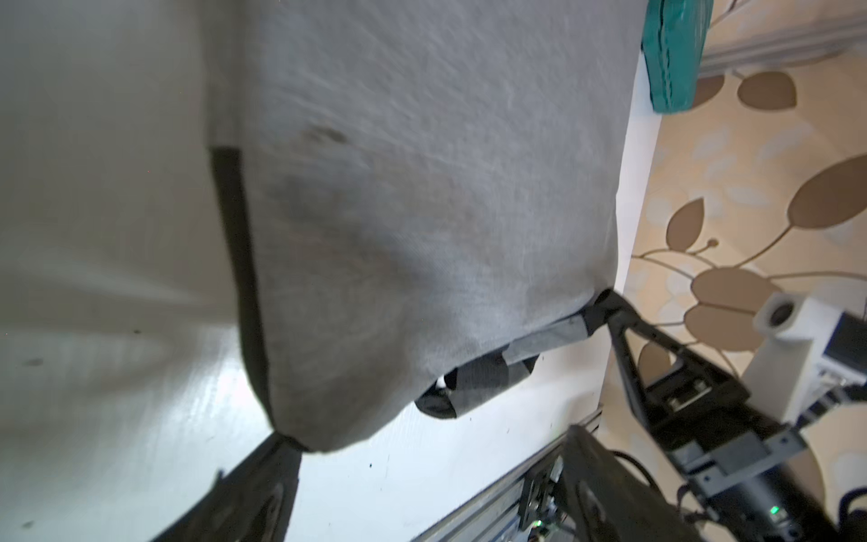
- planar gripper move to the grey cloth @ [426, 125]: left: 0.2 cm; up: 8.3 cm
